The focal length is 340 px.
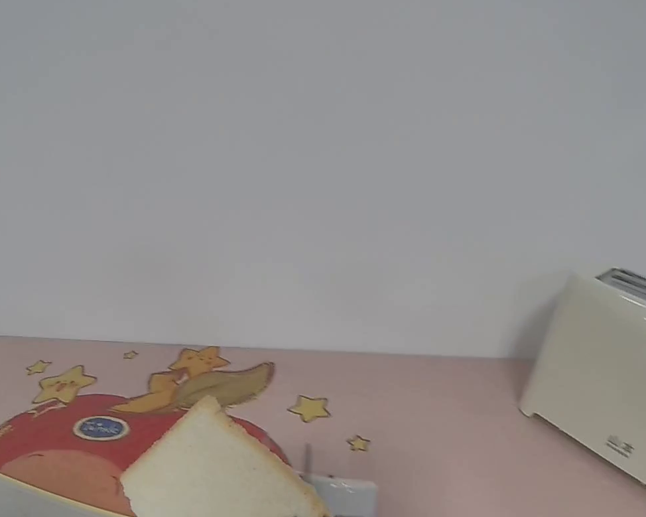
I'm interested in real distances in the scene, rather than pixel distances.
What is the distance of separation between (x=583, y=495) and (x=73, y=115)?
682 mm

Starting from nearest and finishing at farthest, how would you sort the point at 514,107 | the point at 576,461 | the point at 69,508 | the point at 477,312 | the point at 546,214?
the point at 69,508 → the point at 576,461 → the point at 514,107 → the point at 546,214 → the point at 477,312

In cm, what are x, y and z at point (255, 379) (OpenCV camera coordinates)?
(-7.9, 13.8, 37.3)

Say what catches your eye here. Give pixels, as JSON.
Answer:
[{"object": "held bread slice", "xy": [215, 508]}]

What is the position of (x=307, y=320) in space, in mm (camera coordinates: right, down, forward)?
(-20, 77, 427)

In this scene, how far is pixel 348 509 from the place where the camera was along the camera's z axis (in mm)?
203

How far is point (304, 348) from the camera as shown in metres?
0.44

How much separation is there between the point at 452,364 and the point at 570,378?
15.7cm

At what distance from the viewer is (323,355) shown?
0.43m

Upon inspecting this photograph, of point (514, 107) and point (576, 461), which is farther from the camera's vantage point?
point (514, 107)

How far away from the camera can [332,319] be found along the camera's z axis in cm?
42.6

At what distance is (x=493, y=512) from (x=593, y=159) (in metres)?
0.40

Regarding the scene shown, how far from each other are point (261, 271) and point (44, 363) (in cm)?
34.4

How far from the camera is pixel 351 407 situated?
33.1cm

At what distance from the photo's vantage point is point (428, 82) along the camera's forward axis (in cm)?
34.7

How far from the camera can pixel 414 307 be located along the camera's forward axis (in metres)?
0.41

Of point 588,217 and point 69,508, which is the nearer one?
point 69,508

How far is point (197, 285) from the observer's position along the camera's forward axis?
42.3 cm
